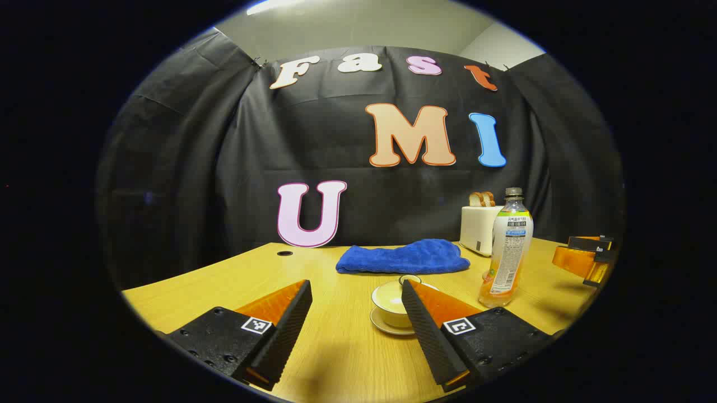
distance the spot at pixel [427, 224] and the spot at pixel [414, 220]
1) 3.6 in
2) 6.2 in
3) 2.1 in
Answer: 3
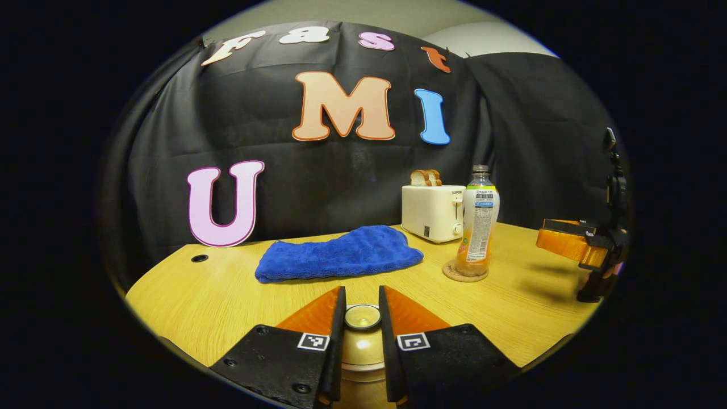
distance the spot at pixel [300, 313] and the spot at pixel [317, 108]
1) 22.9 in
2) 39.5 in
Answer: 1
